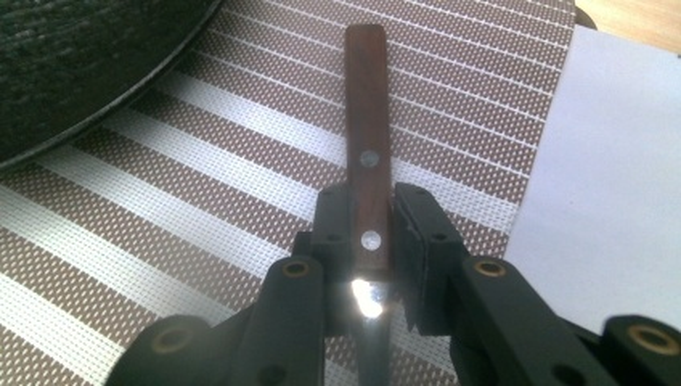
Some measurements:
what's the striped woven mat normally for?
protecting a table under dishes

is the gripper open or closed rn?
It's closed around the utensil.

Depth reading at point 150,60? Use cm.
11.4 cm

The black textured plate located at 73,65 further away than the knife located at 367,172? Yes or no?
yes

Does the striped placemat located at 199,209 sit beyond the 8 cm mark from the camera? Yes or no?
yes

For this image, determine the depth of point 490,127. Use cm.
12.5 cm

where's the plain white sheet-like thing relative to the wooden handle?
to the right of it

